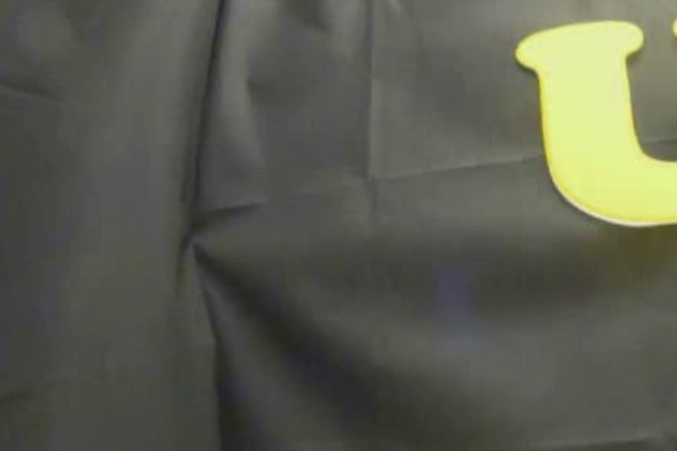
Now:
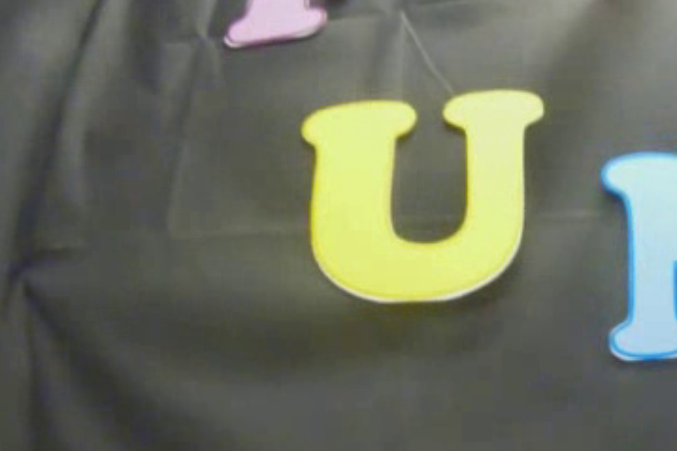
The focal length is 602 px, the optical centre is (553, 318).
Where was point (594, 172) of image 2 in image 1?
out of view
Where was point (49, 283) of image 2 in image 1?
[228, 246]
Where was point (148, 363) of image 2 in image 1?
[362, 318]
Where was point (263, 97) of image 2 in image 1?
[456, 28]
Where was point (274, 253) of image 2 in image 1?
[503, 187]
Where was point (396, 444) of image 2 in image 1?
[671, 383]
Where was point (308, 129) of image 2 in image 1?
[523, 54]
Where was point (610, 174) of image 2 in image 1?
out of view
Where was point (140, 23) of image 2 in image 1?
out of view
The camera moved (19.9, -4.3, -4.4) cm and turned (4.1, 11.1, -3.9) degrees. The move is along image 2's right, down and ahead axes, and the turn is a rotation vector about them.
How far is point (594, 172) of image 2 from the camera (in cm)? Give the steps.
Same point in image 1: out of view, so can't triangulate
Depth by eye: about 81.2 cm
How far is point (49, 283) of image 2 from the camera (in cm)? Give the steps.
Same point in image 1: (228, 246)
Lens distortion: too large to triangulate
Depth by eye: about 68.2 cm
